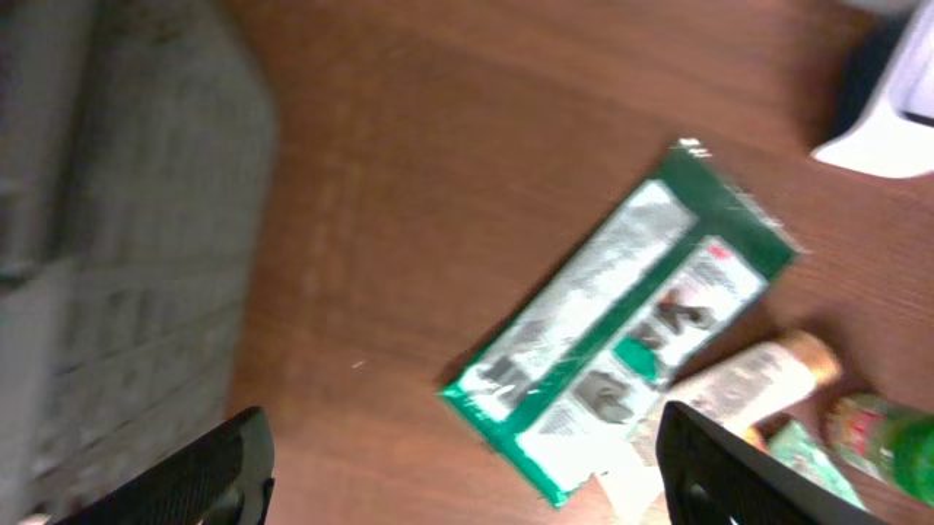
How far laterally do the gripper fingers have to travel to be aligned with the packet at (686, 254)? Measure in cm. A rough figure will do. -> 19 cm to the right
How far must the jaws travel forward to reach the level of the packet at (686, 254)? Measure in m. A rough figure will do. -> 0.29 m
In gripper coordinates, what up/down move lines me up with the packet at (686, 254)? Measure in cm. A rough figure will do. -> 10 cm down
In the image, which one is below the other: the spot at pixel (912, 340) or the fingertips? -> the fingertips
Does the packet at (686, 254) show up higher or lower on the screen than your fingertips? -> higher
